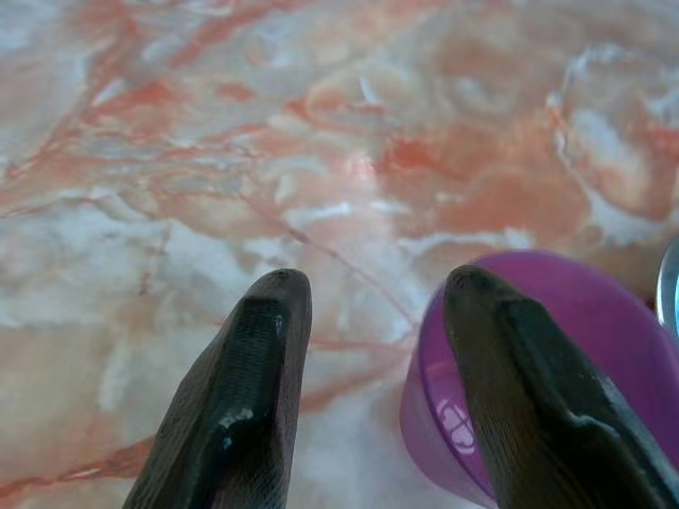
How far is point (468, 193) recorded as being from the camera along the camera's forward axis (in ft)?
0.84

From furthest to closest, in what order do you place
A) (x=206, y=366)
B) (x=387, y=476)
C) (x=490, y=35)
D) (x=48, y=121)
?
1. (x=490, y=35)
2. (x=48, y=121)
3. (x=387, y=476)
4. (x=206, y=366)

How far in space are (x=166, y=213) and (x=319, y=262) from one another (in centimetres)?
9.2

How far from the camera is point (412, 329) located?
0.21 m

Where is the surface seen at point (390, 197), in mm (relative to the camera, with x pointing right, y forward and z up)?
(29, 252, 34)

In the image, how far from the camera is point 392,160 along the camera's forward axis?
268mm

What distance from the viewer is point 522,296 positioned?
7.7cm

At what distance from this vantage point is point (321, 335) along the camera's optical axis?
0.20m

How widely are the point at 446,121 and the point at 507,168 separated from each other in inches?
2.10

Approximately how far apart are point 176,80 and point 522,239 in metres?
0.25

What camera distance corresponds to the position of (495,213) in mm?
250

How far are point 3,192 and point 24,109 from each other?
0.07 meters

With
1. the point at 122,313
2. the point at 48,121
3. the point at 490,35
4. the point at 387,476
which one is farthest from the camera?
the point at 490,35

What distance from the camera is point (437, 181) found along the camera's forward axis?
26.1cm

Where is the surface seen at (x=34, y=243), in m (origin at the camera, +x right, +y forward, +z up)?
(-0.163, 0.227, 0.007)

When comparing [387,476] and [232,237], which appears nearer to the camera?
[387,476]

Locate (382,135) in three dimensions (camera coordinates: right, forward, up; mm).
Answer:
(27, 279, 79)

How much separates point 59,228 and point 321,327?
0.507 ft

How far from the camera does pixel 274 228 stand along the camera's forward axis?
0.24 metres

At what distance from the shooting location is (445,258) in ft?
0.76

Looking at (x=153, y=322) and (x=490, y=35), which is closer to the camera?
(x=153, y=322)

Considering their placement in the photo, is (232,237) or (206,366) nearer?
(206,366)

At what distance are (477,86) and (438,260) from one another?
6.21 inches
